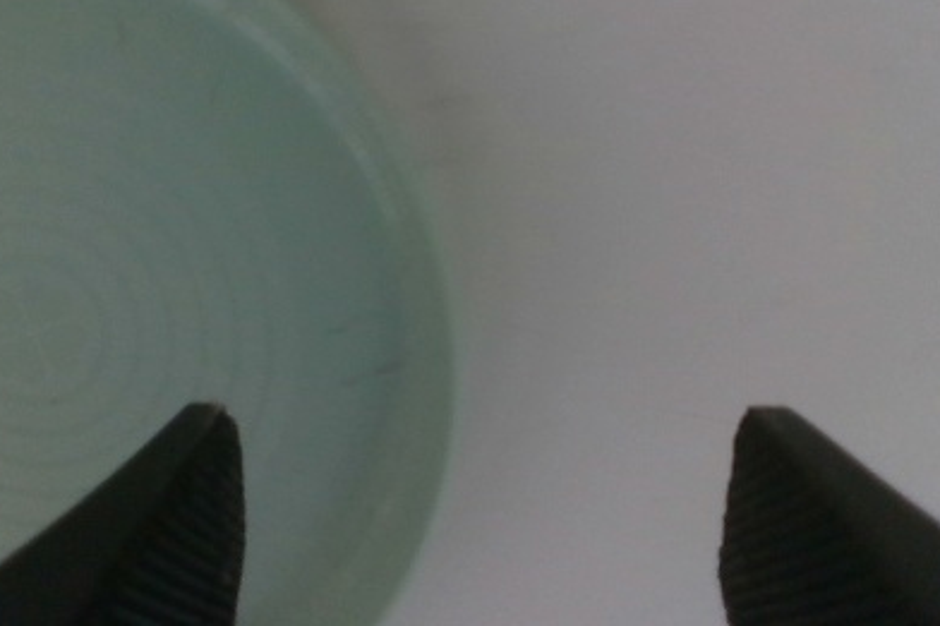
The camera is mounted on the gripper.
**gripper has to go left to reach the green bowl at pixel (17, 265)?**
Yes

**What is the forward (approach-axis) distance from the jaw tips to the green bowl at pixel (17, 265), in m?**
0.105 meters.

